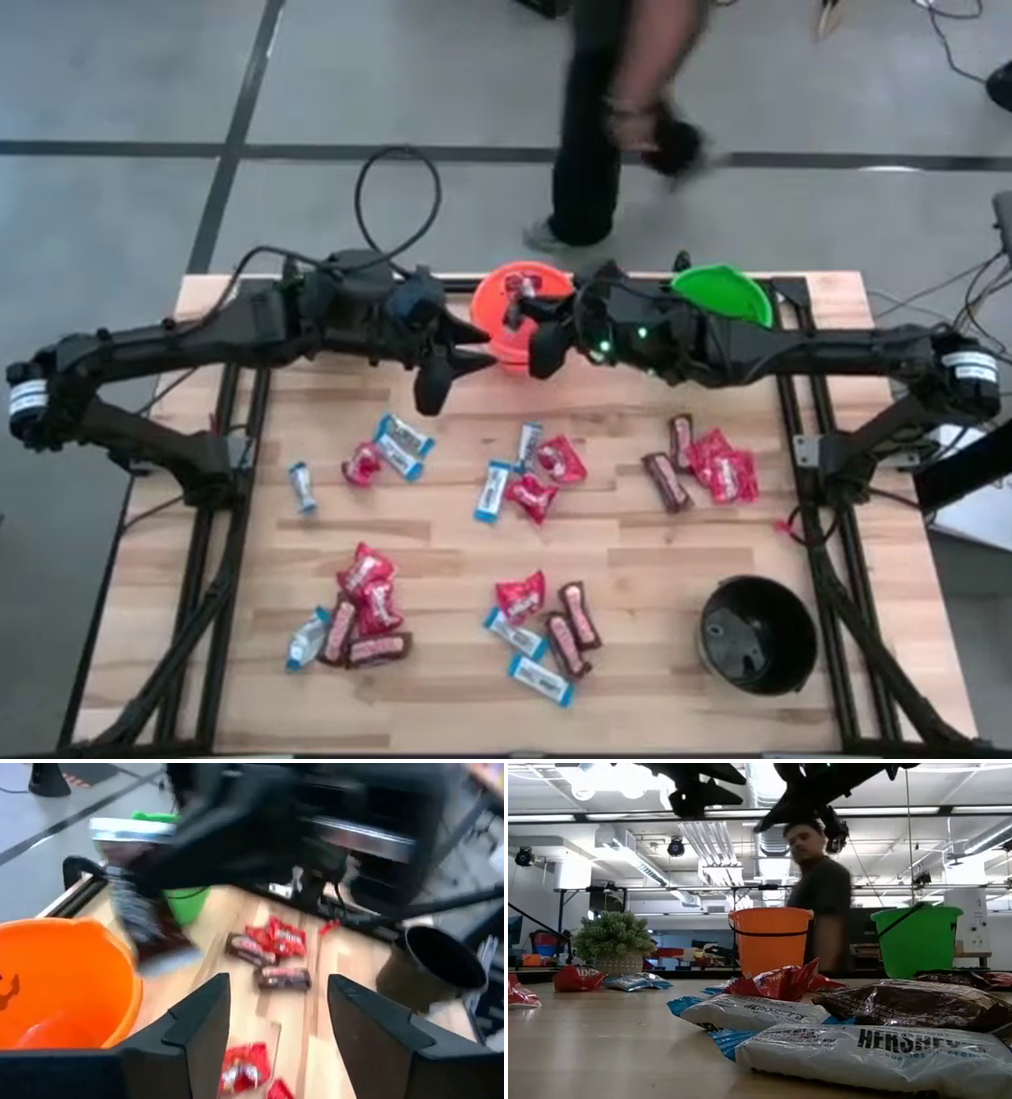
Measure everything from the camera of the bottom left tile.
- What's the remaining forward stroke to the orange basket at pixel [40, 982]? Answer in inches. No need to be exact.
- 7 in
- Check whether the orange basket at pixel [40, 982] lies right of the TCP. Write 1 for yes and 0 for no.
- 0
